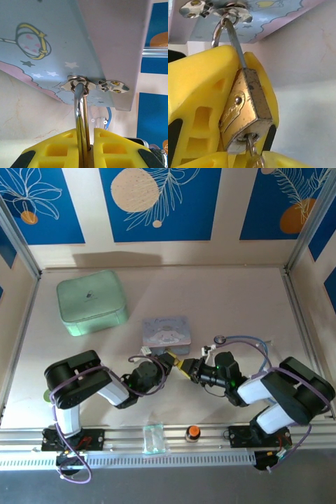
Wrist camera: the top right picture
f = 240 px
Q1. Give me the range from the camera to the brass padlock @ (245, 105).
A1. The camera is 0.090 m from the brass padlock @ (245, 105).

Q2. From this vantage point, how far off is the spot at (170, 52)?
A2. 0.189 m or so.

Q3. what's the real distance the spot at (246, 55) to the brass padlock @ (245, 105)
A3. 0.031 m or so.

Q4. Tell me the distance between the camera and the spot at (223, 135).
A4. Roughly 0.100 m.

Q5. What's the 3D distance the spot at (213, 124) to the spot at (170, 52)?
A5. 0.111 m

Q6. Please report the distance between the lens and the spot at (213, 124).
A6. About 0.100 m from the camera.

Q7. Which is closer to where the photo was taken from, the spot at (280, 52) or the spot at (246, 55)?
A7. The spot at (246, 55) is closer to the camera.

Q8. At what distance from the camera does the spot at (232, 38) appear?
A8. It's 0.113 m away.

